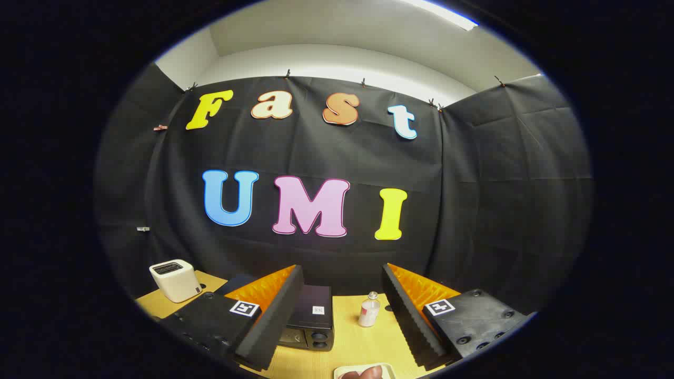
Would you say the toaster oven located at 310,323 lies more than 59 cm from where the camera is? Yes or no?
no

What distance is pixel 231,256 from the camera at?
roughly 66.6 cm

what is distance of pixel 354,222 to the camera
roughly 79.5 cm

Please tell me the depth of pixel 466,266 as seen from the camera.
roughly 67.7 cm

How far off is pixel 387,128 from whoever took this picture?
roughly 87.4 cm

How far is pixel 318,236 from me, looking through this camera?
roughly 75.9 cm

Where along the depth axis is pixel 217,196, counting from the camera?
roughly 66.9 cm

